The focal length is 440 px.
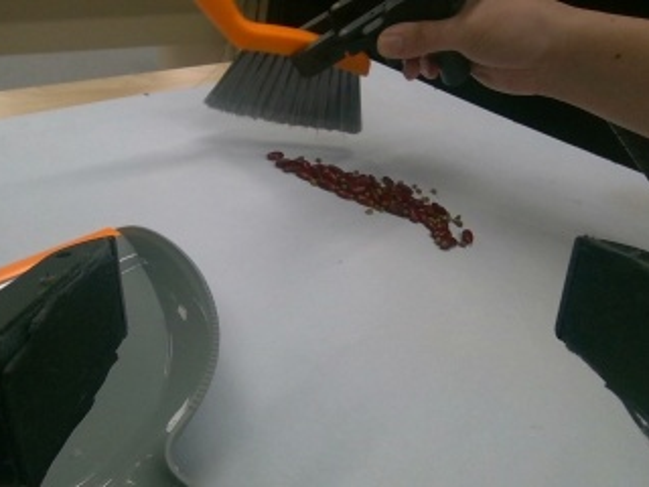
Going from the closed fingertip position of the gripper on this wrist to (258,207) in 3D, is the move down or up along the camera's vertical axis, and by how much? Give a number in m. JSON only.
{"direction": "up", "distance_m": 0.032}

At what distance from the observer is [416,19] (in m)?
0.314

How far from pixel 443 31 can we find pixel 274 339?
0.245m

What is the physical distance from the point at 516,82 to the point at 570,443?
25.6 centimetres

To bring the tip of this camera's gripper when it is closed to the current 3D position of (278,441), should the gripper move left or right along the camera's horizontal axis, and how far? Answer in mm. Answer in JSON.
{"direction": "left", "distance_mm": 22}

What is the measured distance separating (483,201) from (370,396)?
25.1 centimetres

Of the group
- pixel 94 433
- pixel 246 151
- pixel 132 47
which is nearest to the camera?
pixel 94 433

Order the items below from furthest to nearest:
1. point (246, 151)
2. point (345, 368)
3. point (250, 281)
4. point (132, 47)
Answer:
point (132, 47) → point (246, 151) → point (250, 281) → point (345, 368)

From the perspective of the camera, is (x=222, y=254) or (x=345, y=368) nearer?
(x=345, y=368)

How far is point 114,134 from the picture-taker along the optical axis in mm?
354

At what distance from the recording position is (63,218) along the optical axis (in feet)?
0.855

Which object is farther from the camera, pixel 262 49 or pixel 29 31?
pixel 29 31

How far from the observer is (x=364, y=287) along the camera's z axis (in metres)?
0.276

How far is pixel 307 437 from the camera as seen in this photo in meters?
0.189

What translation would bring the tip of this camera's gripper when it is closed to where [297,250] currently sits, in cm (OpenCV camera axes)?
(-2.1, -0.2, 17.6)

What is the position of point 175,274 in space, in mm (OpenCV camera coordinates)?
(-77, 16, 222)

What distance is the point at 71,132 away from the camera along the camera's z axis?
34.1 cm

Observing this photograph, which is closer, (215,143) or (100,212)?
(100,212)

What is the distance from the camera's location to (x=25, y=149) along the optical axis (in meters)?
0.309

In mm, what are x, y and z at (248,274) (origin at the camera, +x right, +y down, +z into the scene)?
(-46, 19, 260)

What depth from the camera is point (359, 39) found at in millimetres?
321

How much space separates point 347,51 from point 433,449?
0.274m

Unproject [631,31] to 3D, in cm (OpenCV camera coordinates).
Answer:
(20.2, -14.0, 30.4)

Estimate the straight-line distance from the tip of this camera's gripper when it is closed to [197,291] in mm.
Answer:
115

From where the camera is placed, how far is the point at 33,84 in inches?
51.03

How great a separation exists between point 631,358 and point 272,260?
21.2 centimetres

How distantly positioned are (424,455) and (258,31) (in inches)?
11.88
